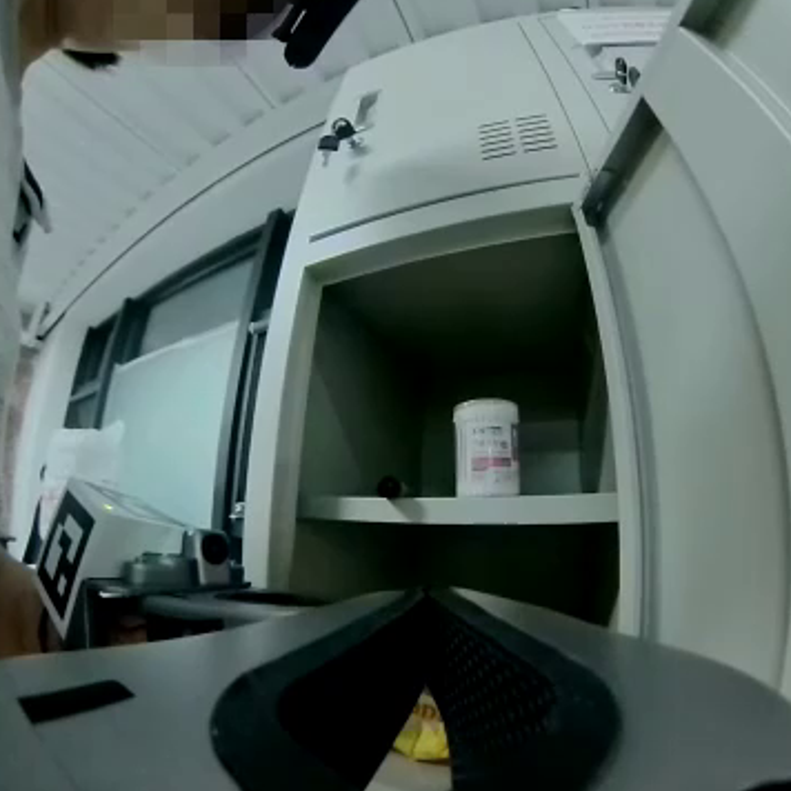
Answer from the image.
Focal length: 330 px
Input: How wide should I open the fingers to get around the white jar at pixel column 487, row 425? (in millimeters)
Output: That'd be about 47 millimeters.
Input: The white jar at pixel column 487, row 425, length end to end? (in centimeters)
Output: Roughly 7.5 centimeters at its longest.
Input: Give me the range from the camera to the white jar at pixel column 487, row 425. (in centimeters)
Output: Estimated at 25.6 centimeters.
